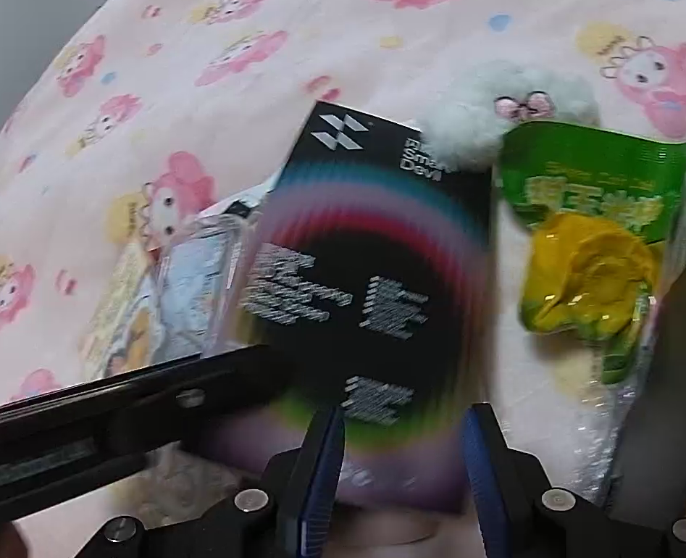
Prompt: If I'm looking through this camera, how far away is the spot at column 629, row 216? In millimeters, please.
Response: Roughly 187 mm from the viewpoint.

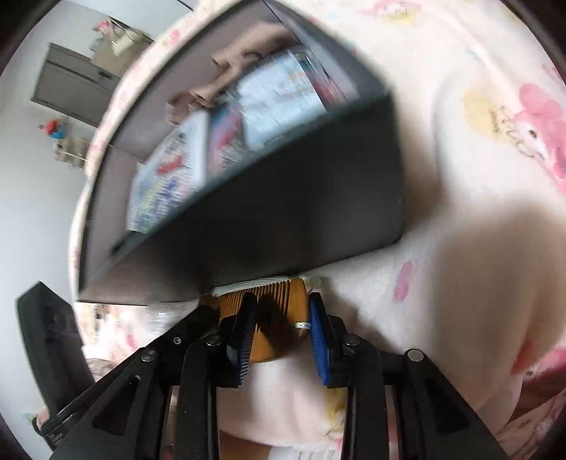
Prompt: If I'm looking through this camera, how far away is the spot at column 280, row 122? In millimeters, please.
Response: Roughly 92 mm from the viewpoint.

